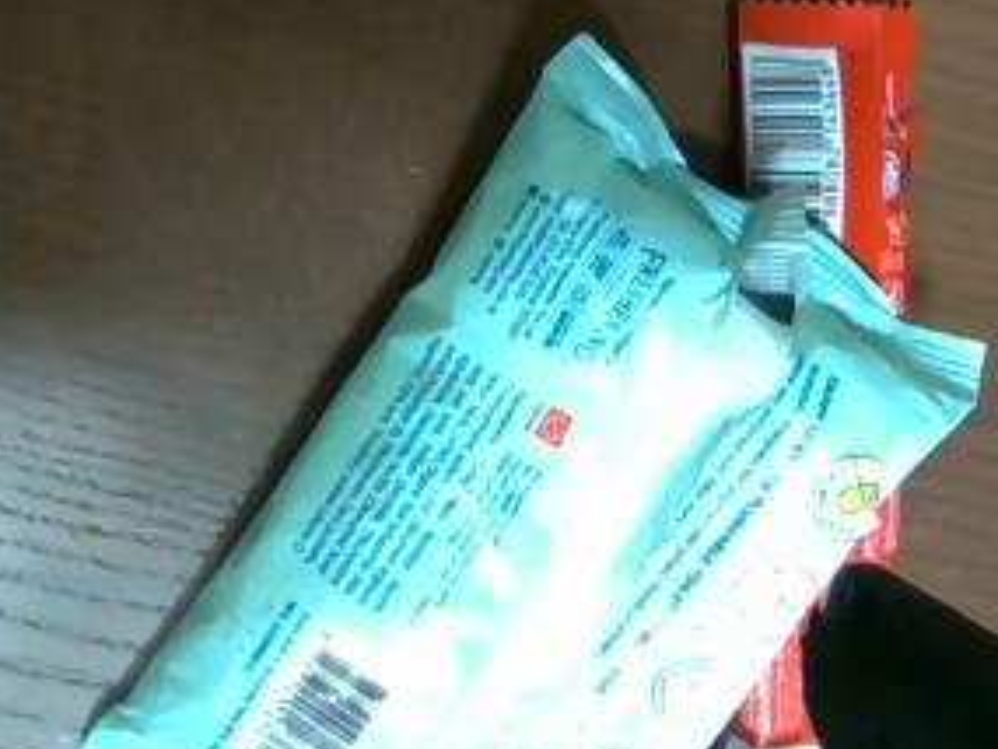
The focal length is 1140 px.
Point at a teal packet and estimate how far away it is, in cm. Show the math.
Position in the image: (586, 484)
Edge pixels: (337, 398), (752, 684)
Span in the image = sqrt((752 - 337)^2 + (684 - 398)^2) = 504 px
Physical span ≈ 7.6 cm
Depth = focal length * physical span / span in the image = 1140 * 7.6 / 504 = 17.2 cm
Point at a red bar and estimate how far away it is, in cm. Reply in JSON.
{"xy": [842, 120], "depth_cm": 18.2}
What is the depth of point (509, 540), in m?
0.164
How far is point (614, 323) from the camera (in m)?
0.160
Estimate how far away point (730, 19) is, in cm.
18.6
